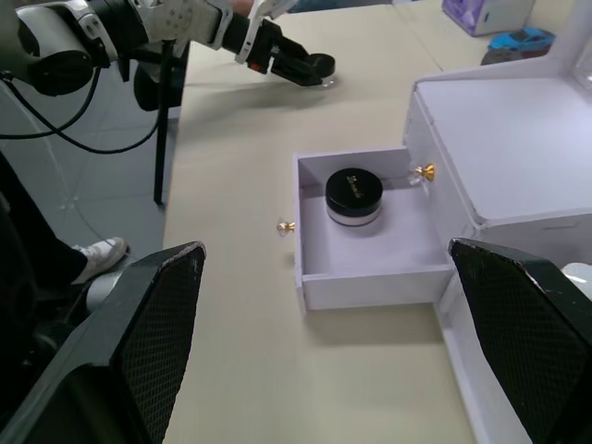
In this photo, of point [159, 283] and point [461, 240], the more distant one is point [461, 240].
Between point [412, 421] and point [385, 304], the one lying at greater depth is point [385, 304].
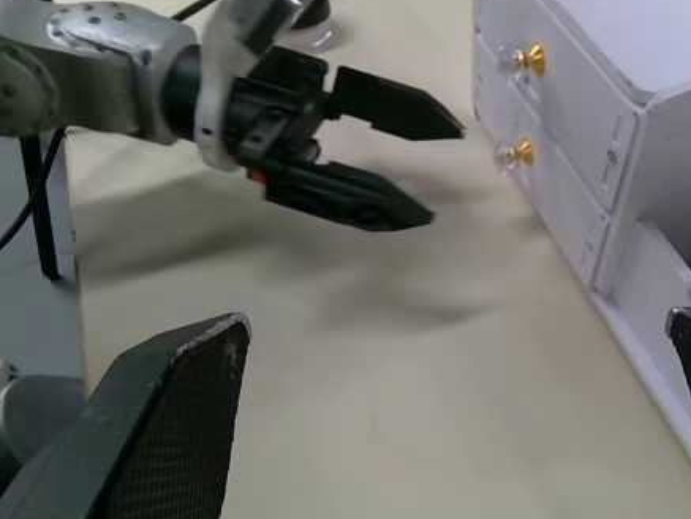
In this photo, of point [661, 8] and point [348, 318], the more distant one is point [348, 318].
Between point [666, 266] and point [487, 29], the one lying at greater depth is point [487, 29].
